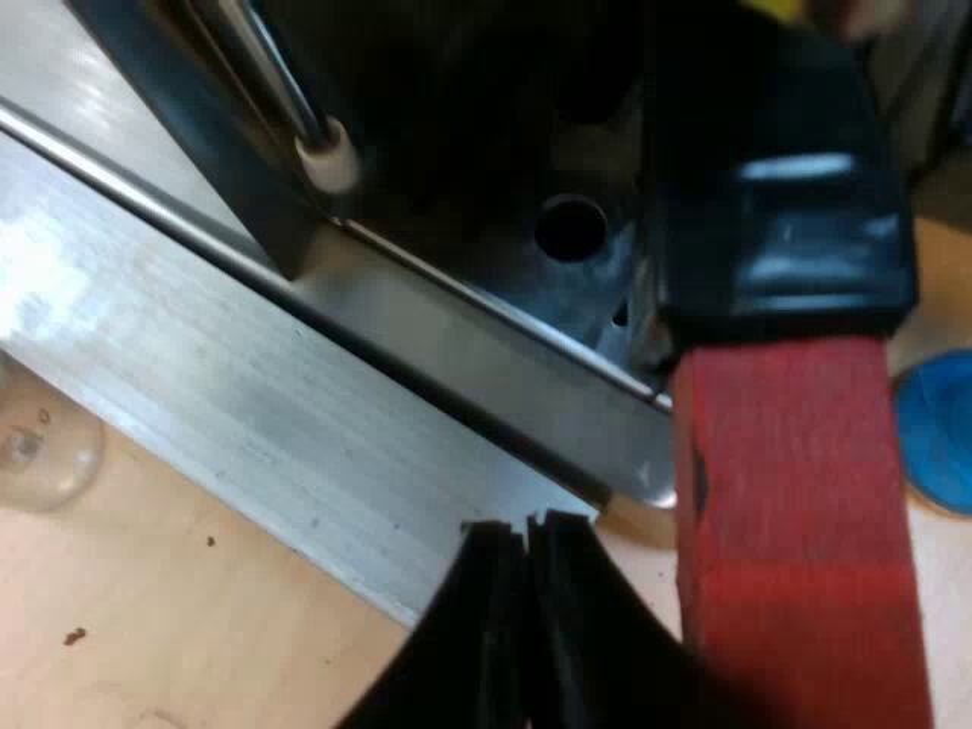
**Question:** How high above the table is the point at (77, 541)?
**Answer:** It's 0.000 m up.

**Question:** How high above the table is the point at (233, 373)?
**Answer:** Its height is 0.051 m.

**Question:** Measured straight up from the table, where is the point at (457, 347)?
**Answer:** It's 0.052 m up.

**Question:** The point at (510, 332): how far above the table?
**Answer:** Its height is 0.055 m.

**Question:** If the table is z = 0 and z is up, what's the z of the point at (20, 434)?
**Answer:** It's 0.039 m up.

